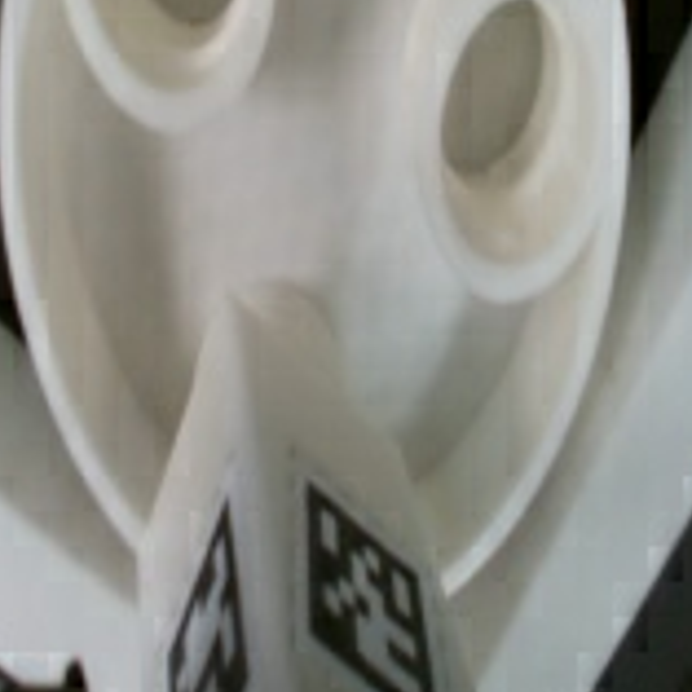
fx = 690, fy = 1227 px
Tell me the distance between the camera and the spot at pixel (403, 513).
approximately 0.113 m
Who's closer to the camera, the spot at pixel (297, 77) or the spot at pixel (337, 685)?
the spot at pixel (337, 685)
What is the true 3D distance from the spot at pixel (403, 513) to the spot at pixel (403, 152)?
approximately 0.042 m
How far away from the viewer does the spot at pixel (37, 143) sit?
approximately 0.115 m
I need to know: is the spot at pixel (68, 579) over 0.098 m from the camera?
yes
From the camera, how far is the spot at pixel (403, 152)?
approximately 0.134 m
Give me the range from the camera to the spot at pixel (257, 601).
approximately 0.087 m
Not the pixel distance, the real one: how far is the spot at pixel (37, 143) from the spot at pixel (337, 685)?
approximately 0.072 m
